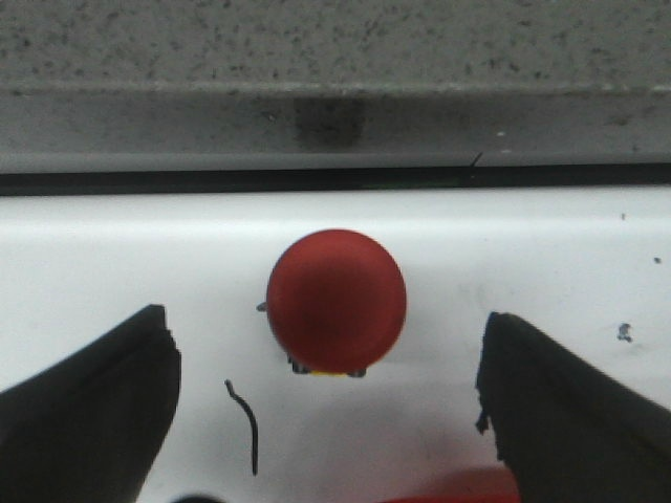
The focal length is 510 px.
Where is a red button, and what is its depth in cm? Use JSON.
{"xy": [336, 302], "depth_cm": 13.7}
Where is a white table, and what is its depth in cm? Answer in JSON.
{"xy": [106, 253], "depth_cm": 21.5}
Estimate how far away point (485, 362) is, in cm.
10.5
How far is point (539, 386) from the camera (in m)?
0.09
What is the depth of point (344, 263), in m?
0.14
